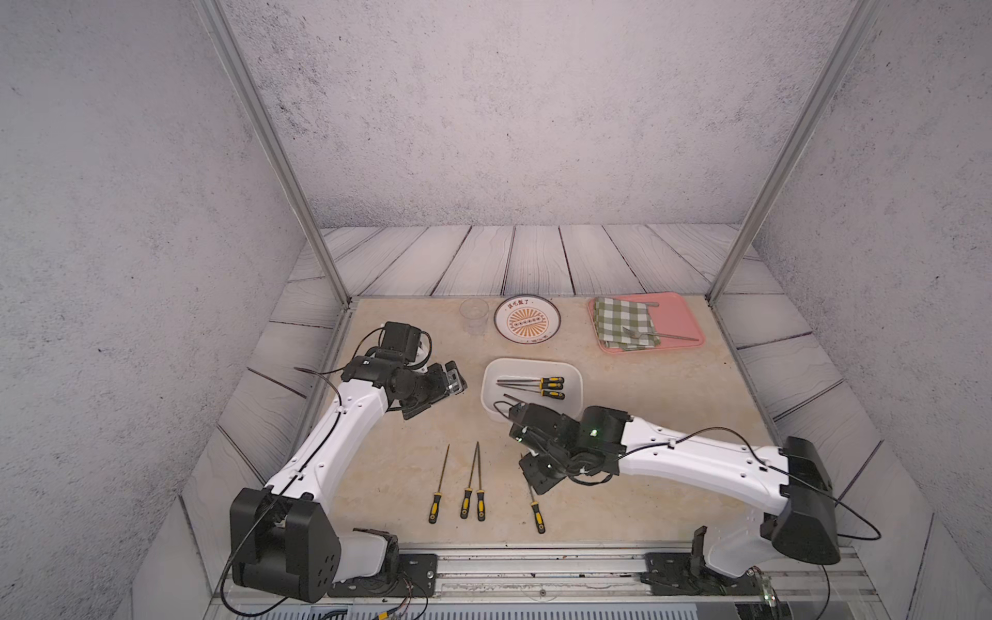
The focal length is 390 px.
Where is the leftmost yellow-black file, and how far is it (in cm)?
(435, 511), 82.0 cm
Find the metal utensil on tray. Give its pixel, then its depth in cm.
(632, 334), 112.5 cm
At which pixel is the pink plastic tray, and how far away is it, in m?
(675, 324), 1.161 m
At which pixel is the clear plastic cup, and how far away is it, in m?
(474, 312), 1.149 m
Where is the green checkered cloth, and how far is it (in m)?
(611, 316), 1.167 m
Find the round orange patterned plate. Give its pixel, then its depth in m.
(526, 318), 1.179 m
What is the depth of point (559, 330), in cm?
113.7
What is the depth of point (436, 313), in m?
1.20
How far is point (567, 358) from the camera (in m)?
1.09
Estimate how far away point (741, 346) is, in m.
1.14
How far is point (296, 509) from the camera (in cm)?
40.5
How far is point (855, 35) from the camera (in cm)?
73.2
